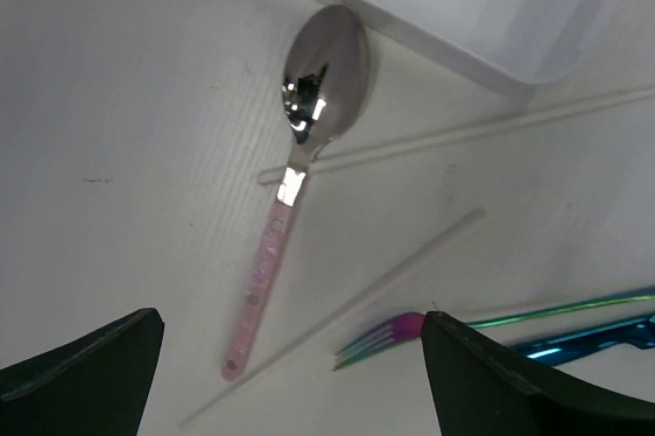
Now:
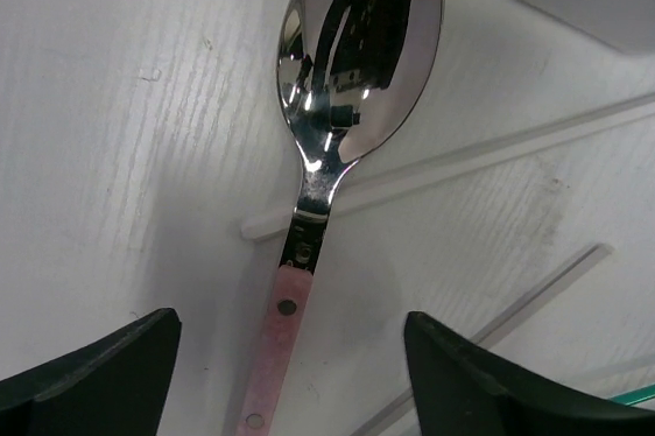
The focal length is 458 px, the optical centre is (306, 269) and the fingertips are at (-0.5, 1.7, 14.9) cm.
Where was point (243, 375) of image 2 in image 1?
[249, 269]
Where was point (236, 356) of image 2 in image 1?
[246, 256]
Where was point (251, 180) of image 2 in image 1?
[265, 149]
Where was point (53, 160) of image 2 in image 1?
[157, 129]
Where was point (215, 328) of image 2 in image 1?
[236, 236]
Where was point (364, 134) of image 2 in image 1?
[326, 125]
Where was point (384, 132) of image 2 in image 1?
[340, 125]
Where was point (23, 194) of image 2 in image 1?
[140, 147]
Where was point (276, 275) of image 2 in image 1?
[273, 206]
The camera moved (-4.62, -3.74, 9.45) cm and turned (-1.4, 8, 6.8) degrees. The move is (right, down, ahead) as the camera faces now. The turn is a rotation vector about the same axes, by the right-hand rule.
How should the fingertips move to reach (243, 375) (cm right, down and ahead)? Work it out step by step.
Same point in image 1: (249, 269)
Lens distortion: small
Corrected for the turn = (249, 269) rotated by (1.4, -8, -6.8) degrees = (182, 268)
Parallax in y = 268 - 375 = -107 px
Pixels from centre = 268 - 269 = -1 px
Depth = (focal length * move down - pixels from centre * move ahead) / parallax = (458 * (-3.74) - (-1) * 9.45) / (-107) = (-1712.92 - (-9.45)) / (-107) = -1703.47 / (-107) = 15.9 cm
Right of the camera = (x - centre x) * depth / focal length = (243 - 306) * 15.9 / 458 = -2.2 cm
Down from the camera = (y - centre y) * depth / focal length = (375 - 269) * 15.9 / 458 = 3.7 cm
Offset = (right, down, depth) - fingertips = (-2.2, 3.7, 15.9) - (-0.5, 1.7, 14.9) = (-1.7, 2.0, 1.0) cm
Between the fingers? no
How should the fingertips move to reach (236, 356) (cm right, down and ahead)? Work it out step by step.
Same point in image 1: (246, 256)
Lens distortion: small
Corrected for the turn = (246, 256) rotated by (1.4, -8, -6.8) degrees = (178, 256)
Parallax in y = 256 - 356 = -100 px
Pixels from centre = 256 - 269 = -13 px
Depth = (focal length * move down - pixels from centre * move ahead) / parallax = (458 * (-3.74) - (-13) * 9.45) / (-100) = (-1712.92 - (-122.85)) / (-100) = -1590.07 / (-100) = 15.9 cm
Right of the camera = (x - centre x) * depth / focal length = (236 - 306) * 15.9 / 458 = -2.4 cm
Down from the camera = (y - centre y) * depth / focal length = (356 - 269) * 15.9 / 458 = 3.0 cm
Offset = (right, down, depth) - fingertips = (-2.4, 3.0, 15.9) - (-0.5, 1.7, 14.9) = (-1.9, 1.3, 1.0) cm
Between the fingers? maybe
